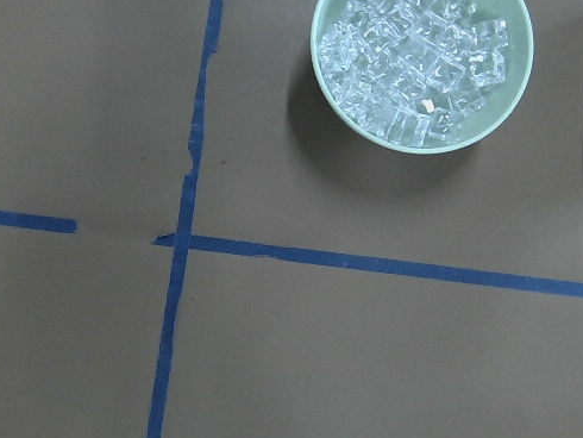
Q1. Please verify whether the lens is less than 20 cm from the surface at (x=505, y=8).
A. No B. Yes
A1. A.

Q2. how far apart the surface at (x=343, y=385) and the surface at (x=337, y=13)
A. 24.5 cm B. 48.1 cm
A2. A.

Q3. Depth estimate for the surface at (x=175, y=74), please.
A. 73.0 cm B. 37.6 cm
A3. B.

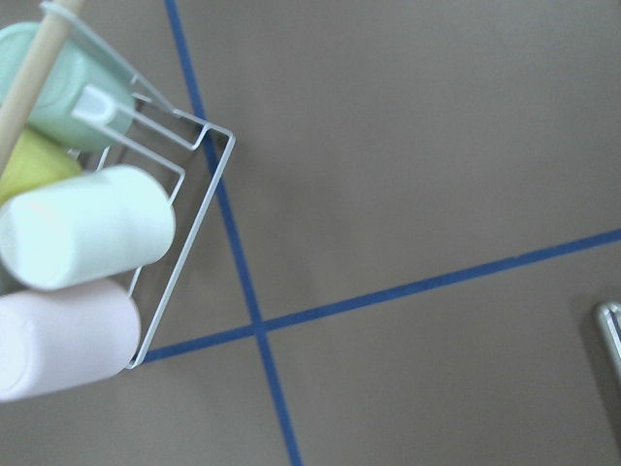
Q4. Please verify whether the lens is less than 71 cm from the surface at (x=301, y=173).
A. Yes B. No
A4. A.

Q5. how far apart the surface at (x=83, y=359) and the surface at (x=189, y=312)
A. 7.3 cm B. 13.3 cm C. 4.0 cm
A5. B.

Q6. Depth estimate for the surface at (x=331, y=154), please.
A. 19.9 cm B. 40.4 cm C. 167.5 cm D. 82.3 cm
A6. B.

